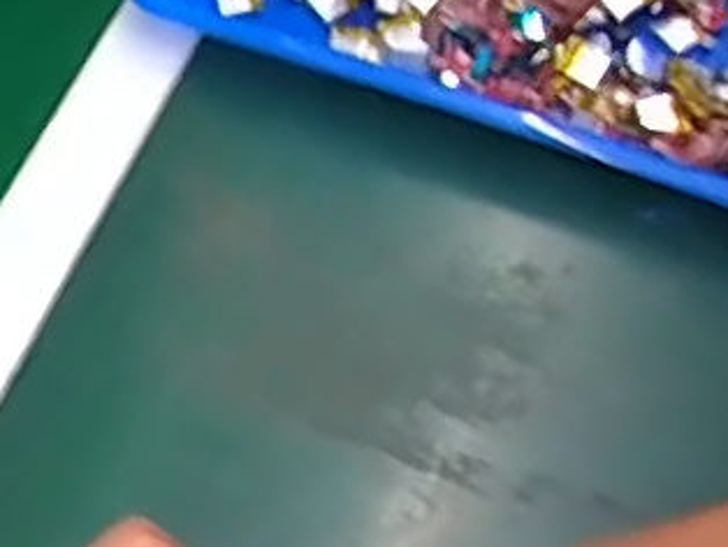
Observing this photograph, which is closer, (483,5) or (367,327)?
(367,327)

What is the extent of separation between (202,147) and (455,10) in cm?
13.3

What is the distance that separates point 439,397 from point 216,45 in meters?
0.18

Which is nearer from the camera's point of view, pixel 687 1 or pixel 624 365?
pixel 624 365

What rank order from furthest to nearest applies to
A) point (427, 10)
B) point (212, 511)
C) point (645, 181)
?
point (427, 10) > point (645, 181) > point (212, 511)

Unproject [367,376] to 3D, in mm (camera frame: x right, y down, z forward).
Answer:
(1, 39, 515)

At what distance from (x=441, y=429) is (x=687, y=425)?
3.69 inches

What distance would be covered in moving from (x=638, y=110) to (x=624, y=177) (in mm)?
45

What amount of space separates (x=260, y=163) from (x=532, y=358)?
13.4 cm

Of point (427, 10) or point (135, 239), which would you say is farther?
point (427, 10)

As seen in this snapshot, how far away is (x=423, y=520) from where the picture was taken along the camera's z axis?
48.4cm

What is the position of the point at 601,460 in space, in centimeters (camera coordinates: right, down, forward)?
(8.7, 6.8, 50.8)

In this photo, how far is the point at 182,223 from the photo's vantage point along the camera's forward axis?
1.747 feet

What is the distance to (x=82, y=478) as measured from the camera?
47.8cm

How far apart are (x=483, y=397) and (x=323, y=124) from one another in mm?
132

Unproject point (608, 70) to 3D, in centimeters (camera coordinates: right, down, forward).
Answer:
(10.5, -8.8, 58.7)

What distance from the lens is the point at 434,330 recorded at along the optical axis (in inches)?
20.87

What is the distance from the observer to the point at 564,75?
57.7 cm

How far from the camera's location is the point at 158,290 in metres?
0.51

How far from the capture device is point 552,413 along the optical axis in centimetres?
51.9

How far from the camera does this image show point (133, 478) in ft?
1.58

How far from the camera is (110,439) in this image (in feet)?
1.58

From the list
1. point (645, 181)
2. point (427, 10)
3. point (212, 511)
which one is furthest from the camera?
point (427, 10)
